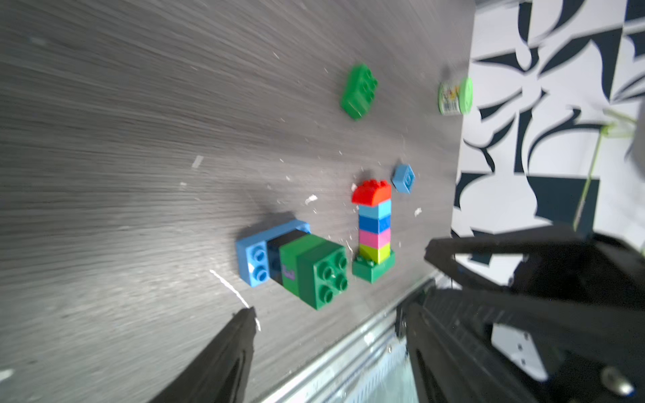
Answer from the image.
Side to side, the width of the green brick located at (357, 99) is about 3 cm.
The range from the camera to the green brick located at (357, 99) is 25 cm.
The light blue brick located at (377, 212) has a depth from the camera of 28 cm.
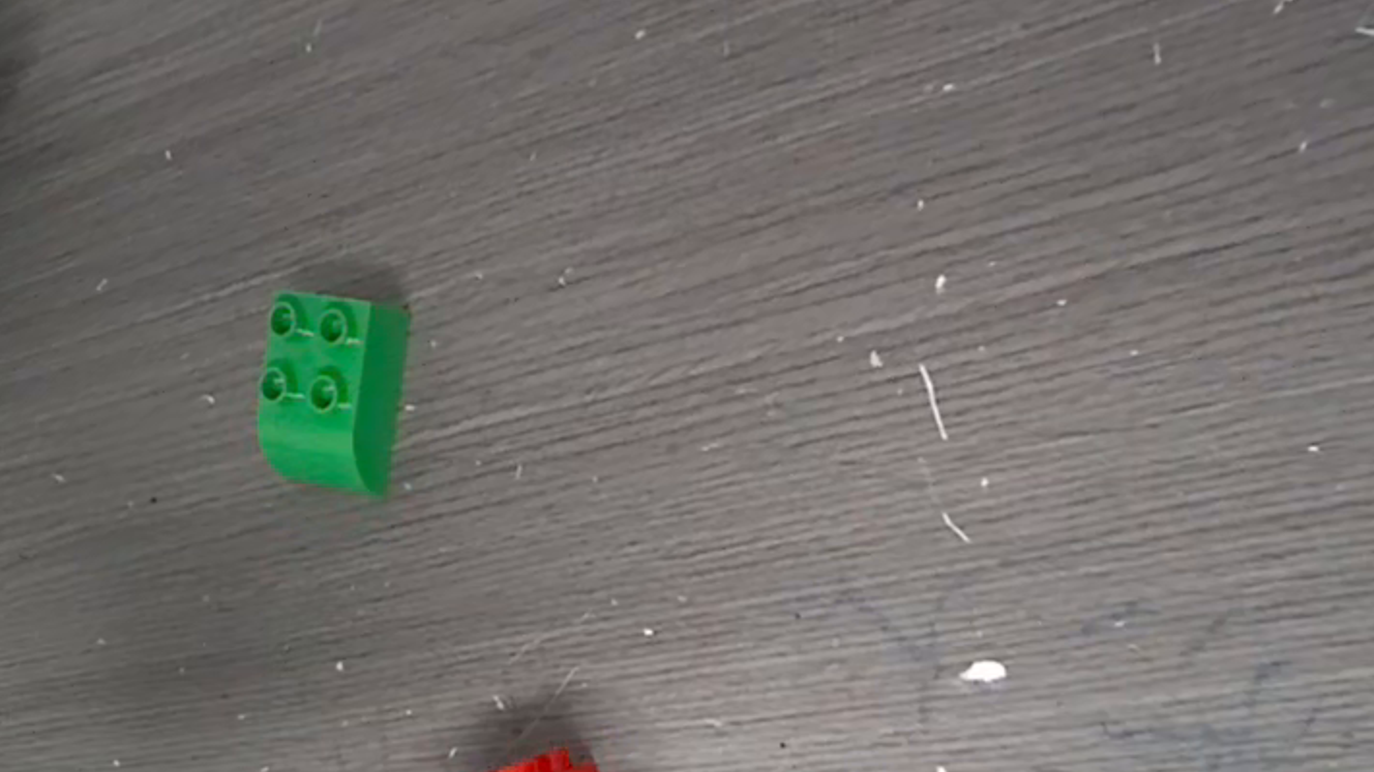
Side to side, the width of the green lego brick located at (337, 345) is about 4 cm.
The range from the camera to the green lego brick located at (337, 345) is 34 cm.
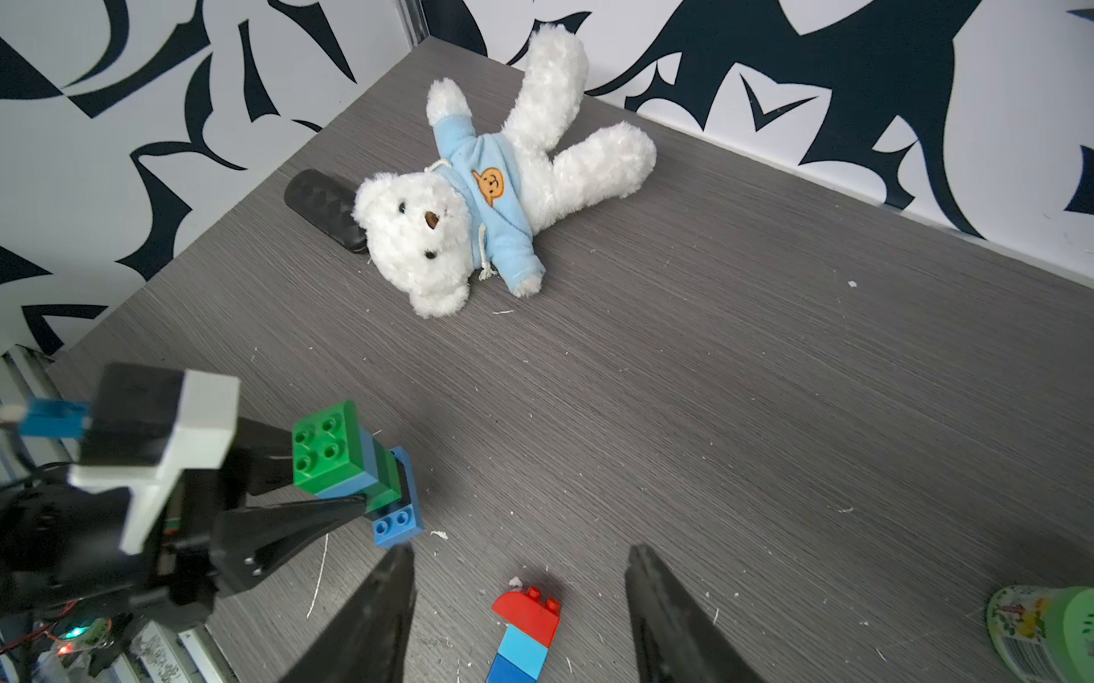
The range from the camera to the blue brick located at (518, 648) is 27 cm.
